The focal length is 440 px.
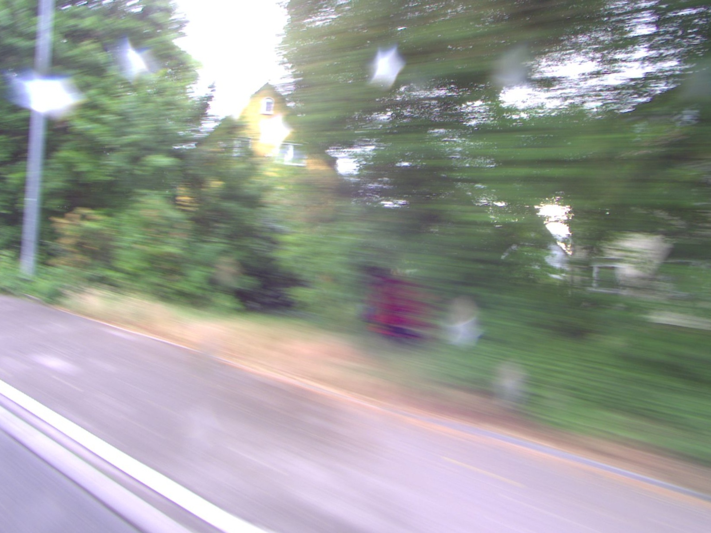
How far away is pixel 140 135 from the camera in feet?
31.3

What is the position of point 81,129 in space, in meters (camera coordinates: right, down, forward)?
(-6.21, -2.98, 10.09)

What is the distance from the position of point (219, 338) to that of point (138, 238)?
14.3 ft

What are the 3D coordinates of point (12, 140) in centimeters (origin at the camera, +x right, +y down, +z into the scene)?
(-900, -317, 1169)

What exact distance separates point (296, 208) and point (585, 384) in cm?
392

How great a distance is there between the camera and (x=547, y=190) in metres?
3.83

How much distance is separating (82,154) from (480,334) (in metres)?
10.0

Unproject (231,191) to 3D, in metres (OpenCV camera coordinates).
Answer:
(-3.23, -1.88, 11.53)

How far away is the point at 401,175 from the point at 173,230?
6573 millimetres

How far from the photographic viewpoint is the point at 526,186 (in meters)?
3.66

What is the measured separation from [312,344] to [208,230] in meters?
7.03

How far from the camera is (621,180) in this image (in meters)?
3.59

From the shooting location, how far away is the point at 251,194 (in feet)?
37.0

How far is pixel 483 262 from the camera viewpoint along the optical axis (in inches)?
188

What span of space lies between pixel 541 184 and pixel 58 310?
27.4ft

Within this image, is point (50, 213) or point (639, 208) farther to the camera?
point (50, 213)

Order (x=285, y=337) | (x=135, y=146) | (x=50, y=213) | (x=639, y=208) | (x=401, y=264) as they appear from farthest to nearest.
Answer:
(x=50, y=213) > (x=135, y=146) > (x=285, y=337) > (x=401, y=264) > (x=639, y=208)

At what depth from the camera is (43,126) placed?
10.8 meters

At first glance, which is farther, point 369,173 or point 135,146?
point 135,146

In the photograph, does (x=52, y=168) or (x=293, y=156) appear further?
(x=52, y=168)

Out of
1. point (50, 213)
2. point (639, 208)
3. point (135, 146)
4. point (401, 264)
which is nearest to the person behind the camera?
point (639, 208)

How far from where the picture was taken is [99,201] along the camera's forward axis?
37.4ft

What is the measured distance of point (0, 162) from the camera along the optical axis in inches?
424
